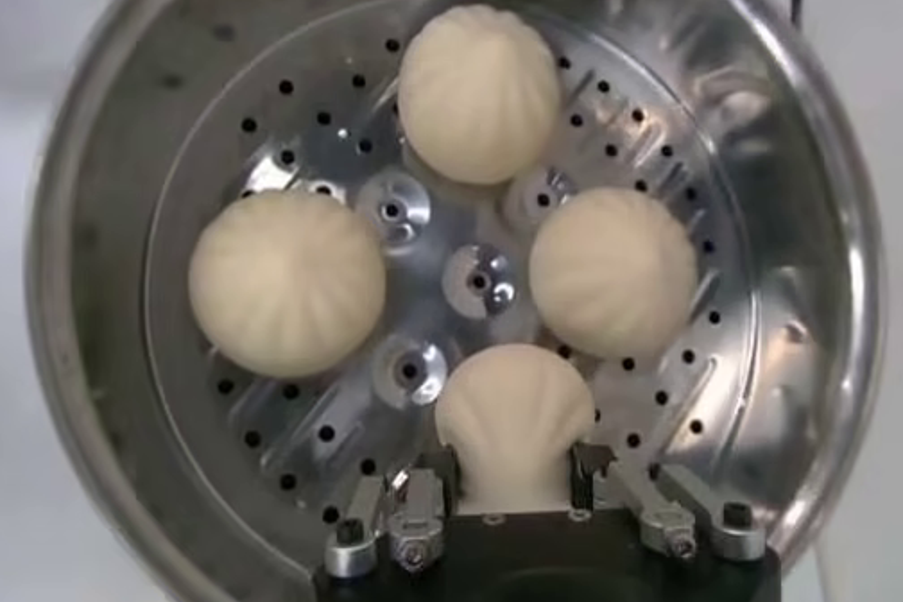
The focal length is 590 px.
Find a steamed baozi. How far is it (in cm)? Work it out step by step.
Location: (287, 266)
Edge pixels: (189, 284), (384, 284)
Span in pixels = 384 - 189 = 195 px
Actual span ≈ 7.4 cm
Distance from the camera = focal length · actual span / span in pixels = 590 · 7.4 / 195 = 22.4 cm
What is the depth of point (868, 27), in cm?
44.0
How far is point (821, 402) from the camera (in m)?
0.232
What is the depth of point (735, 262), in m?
0.276
